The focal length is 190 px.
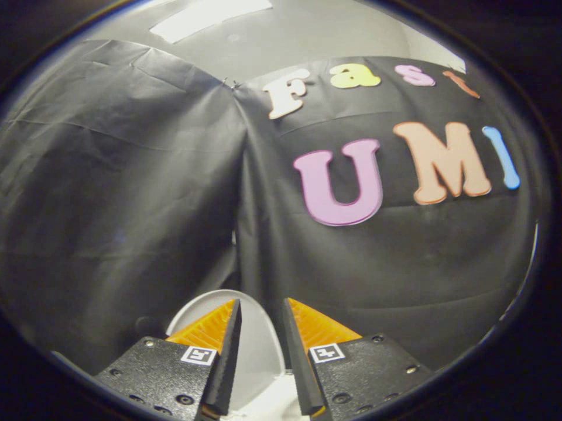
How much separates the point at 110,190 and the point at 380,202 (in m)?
0.753

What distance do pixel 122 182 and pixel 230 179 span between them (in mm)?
387

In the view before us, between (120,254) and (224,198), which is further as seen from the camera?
(224,198)

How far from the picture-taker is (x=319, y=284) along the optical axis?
0.498 metres

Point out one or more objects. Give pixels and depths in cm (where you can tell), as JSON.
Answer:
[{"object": "black cloth wall", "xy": [120, 193], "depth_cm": 37.1}, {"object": "bright light panel", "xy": [202, 14]}, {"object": "white toilet lid", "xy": [256, 342]}]

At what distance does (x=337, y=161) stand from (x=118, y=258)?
2.310 ft

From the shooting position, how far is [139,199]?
0.410 metres

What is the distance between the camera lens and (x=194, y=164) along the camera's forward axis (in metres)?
0.575

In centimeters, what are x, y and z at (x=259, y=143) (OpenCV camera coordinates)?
(-8.6, -32.4, 74.5)

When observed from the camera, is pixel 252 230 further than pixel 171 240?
Yes

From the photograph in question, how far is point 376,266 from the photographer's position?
1.466 ft

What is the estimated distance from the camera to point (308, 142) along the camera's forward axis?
62.9cm

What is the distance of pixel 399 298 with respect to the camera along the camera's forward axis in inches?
15.20

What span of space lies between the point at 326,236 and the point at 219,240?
0.336 metres

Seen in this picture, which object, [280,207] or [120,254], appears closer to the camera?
[120,254]

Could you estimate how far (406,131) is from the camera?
46.3 centimetres

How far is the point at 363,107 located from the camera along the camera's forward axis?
540 mm

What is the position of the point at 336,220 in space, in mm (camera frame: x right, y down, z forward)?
(161, 31, 532)
